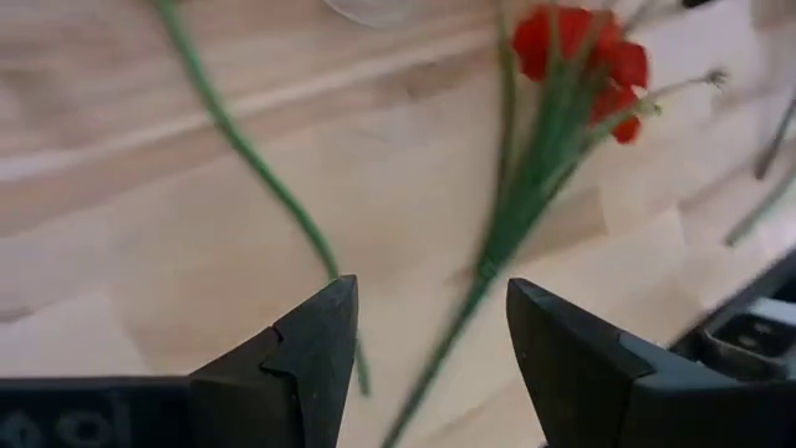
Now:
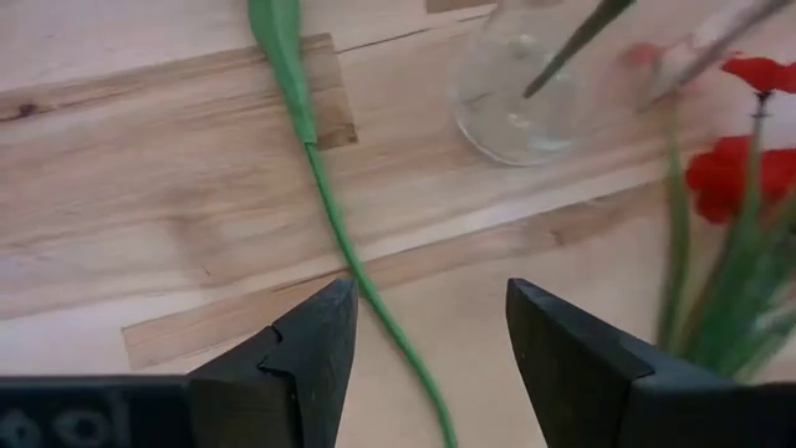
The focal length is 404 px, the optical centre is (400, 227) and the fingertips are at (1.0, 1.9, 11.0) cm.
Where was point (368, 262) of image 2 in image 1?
[240, 117]
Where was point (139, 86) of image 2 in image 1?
out of view
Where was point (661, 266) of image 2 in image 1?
[496, 118]
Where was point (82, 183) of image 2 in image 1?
out of view
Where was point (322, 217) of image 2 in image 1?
[184, 73]
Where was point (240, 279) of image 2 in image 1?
[100, 137]
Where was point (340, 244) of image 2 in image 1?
[208, 101]
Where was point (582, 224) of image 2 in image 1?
[433, 82]
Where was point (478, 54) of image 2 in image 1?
out of view
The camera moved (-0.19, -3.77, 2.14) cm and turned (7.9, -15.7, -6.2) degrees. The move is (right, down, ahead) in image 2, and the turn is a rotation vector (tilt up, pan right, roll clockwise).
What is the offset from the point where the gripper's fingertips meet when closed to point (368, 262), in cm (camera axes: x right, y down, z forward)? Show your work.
Match in image 1: (240, 117)
Lens distortion: small
Without the rotation = (240, 117) rotated by (-7.9, 15.7, 6.2) degrees = (369, 171)
Parallax in y = 171 - 262 = -91 px
Pixels from centre = 171 - 227 = -56 px
Depth = (focal length · move down - pixels from centre · move ahead) / parallax = (404 · (-3.77) - (-56) · 2.14) / (-91) = (-1523.08 - (-119.84)) / (-91) = -1403.24 / (-91) = 15.4 cm
Right of the camera = (x - centre x) · depth / focal length = (368 - 400) · 15.4 / 404 = -1.2 cm
Down from the camera = (y - centre y) · depth / focal length = (262 - 227) · 15.4 / 404 = 1.3 cm
From the fingertips = (right, down, depth) - fingertips = (-1.2, 1.3, 15.4) - (1.0, 1.9, 11.0) = (-2.2, -0.6, 4.4) cm
If I closed now, would that point be between the fingertips? no
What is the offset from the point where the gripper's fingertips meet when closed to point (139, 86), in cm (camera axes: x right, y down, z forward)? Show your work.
Match in image 1: out of view, so can't triangulate
Estimated depth ≈ 14.1 cm
Right of the camera = (x - centre x) · depth / focal length = (139 - 400) · 14.1 / 404 = -9.1 cm
Down from the camera = (y - centre y) · depth / focal length = (86 - 227) · 14.1 / 404 = -4.9 cm
From the fingertips = (right, down, depth) - fingertips = (-9.1, -4.9, 14.1) - (1.0, 1.9, 11.0) = (-10.1, -6.8, 3.1) cm
If I closed now, would that point be between the fingertips? no
